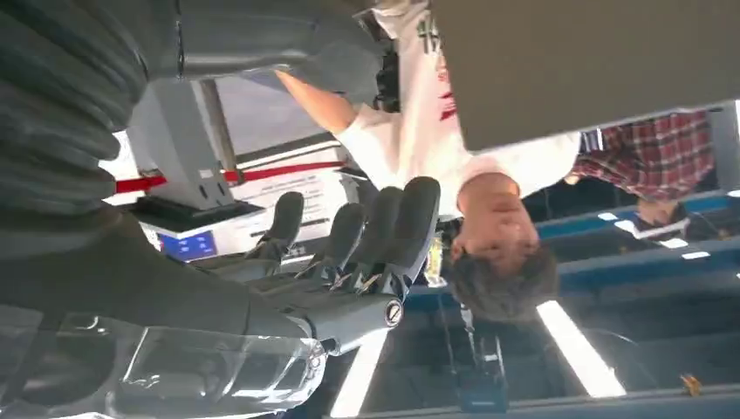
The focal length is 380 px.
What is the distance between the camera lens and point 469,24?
0.838 feet

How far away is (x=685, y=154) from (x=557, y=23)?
209.2 centimetres

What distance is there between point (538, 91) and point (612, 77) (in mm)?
43

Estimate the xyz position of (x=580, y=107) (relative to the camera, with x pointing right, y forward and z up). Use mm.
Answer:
(130, 232, 65)

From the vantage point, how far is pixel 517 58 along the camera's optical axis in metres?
0.245

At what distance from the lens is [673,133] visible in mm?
1781

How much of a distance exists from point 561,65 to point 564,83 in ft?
0.041

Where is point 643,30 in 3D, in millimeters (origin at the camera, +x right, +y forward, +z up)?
(168, 231, 112)

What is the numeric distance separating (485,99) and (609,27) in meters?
0.087

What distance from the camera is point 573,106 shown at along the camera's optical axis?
233mm

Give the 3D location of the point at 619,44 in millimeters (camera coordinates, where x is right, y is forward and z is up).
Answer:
(154, 232, 104)

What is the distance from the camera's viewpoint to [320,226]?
885.9 cm

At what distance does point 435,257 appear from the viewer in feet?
6.988

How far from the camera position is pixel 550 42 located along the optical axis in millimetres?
241

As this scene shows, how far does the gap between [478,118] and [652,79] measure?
104mm

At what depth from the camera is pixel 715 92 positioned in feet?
0.713

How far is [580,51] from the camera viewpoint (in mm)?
237
